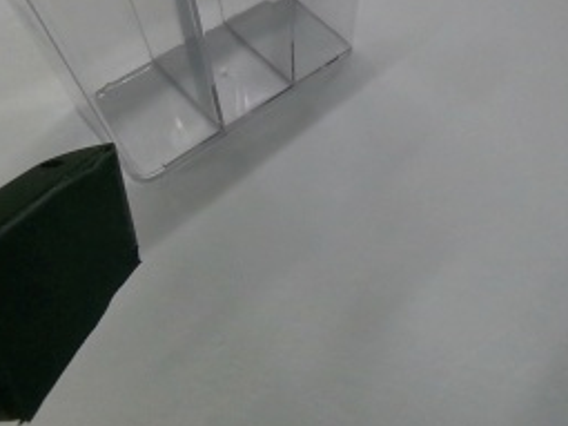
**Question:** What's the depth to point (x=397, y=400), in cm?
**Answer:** I'd say 16.6 cm.

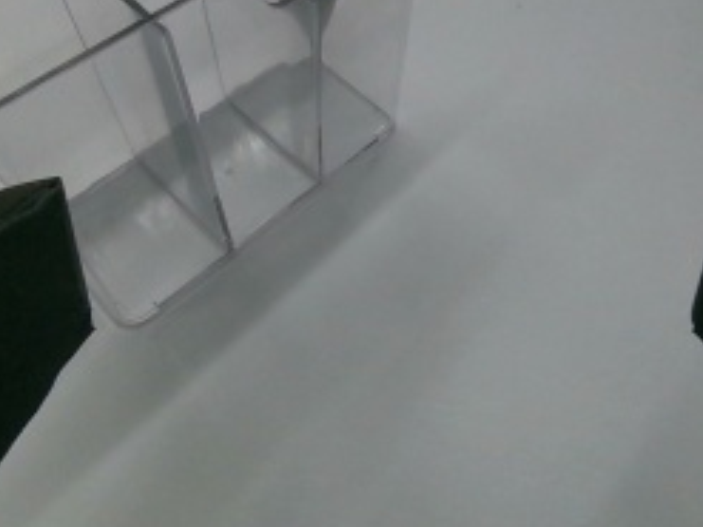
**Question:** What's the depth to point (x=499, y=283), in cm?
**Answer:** I'd say 20.9 cm.

